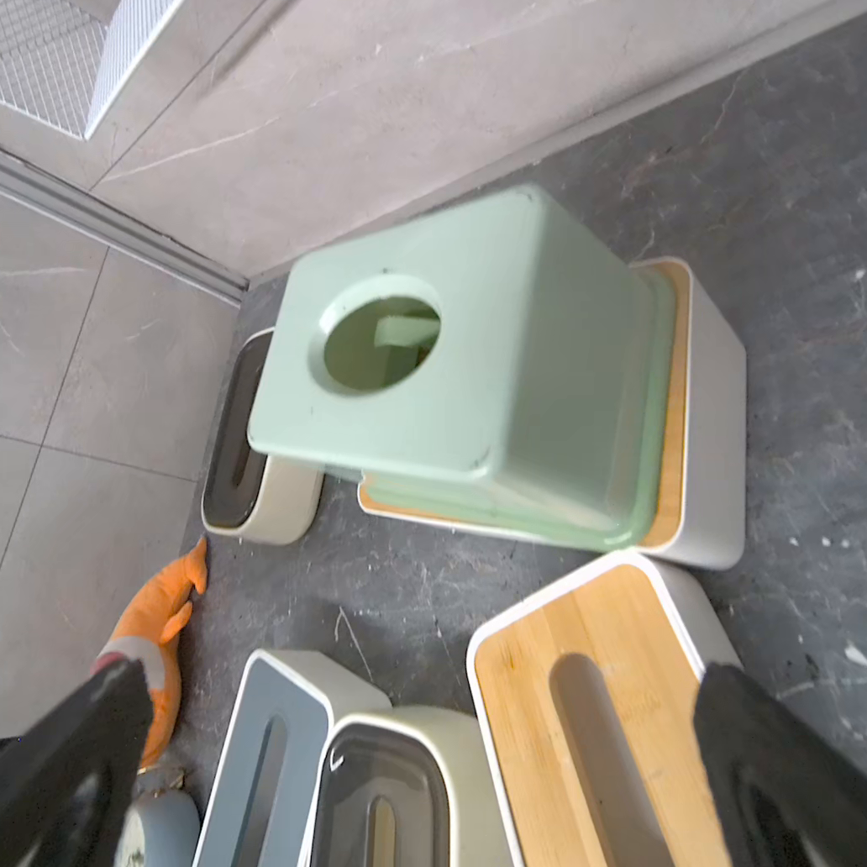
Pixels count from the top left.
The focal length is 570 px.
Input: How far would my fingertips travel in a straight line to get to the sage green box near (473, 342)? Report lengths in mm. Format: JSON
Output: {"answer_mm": 126}
